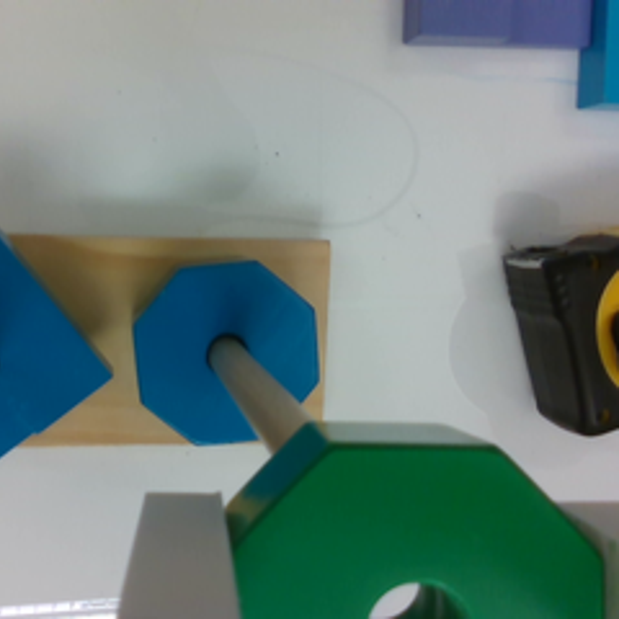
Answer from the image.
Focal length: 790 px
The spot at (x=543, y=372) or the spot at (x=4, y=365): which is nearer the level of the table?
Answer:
the spot at (x=543, y=372)
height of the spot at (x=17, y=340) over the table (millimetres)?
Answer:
approx. 57 millimetres
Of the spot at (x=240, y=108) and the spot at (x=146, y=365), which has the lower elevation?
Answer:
the spot at (x=240, y=108)
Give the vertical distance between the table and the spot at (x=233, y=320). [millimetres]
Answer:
approx. 48 millimetres
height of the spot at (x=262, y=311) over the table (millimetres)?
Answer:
approx. 48 millimetres
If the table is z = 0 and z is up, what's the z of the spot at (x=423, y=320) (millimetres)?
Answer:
approx. 0 millimetres
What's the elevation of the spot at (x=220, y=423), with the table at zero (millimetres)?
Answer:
approx. 46 millimetres
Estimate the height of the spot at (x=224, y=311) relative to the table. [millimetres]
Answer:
approx. 48 millimetres
